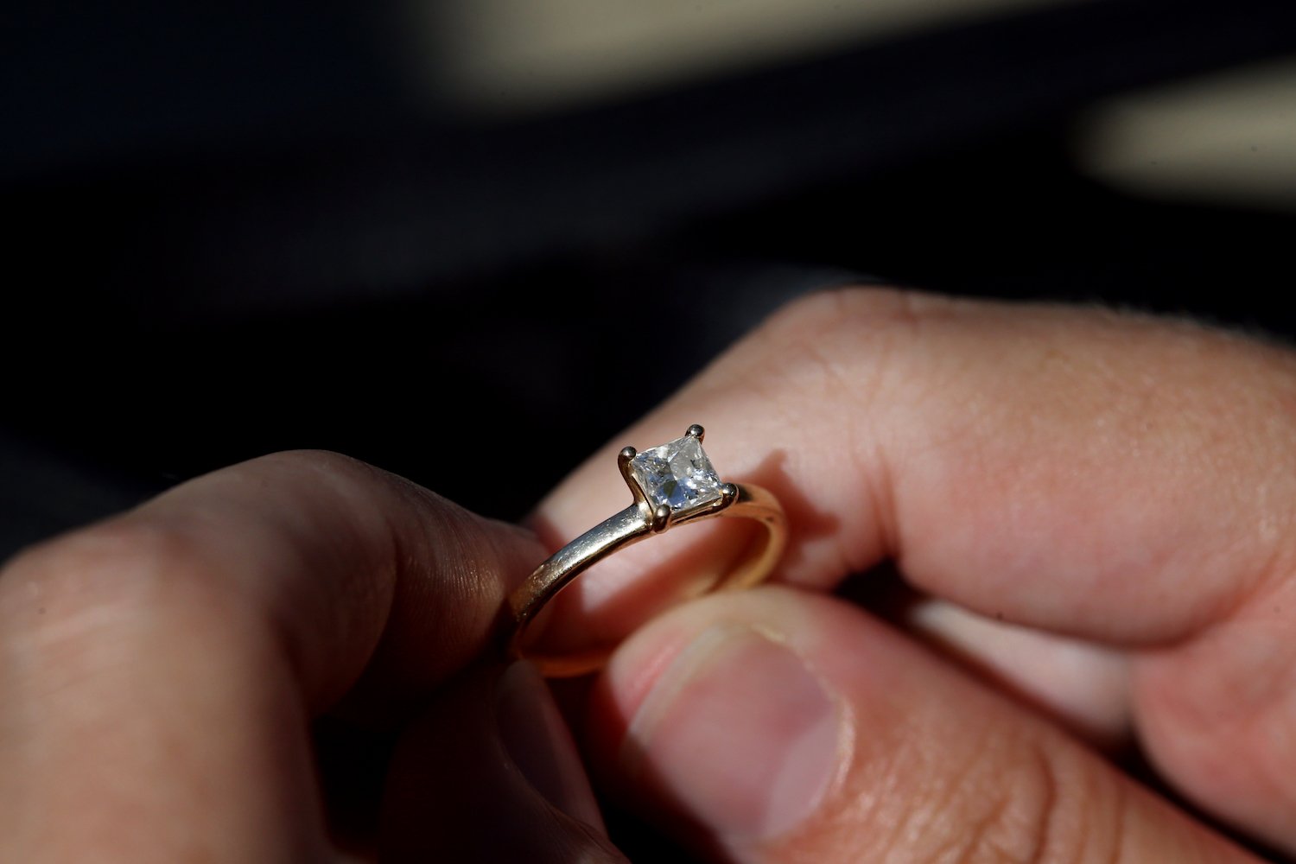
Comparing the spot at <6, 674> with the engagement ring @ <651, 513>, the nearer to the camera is the spot at <6, 674>.
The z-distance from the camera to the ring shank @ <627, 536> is 0.10 meters.
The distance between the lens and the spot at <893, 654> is 0.12 meters.
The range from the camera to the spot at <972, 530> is 0.12 meters.
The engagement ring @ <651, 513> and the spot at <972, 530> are 0.03 meters apart.
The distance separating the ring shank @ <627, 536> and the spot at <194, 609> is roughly 0.03 meters.
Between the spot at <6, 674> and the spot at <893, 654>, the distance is 0.07 meters.
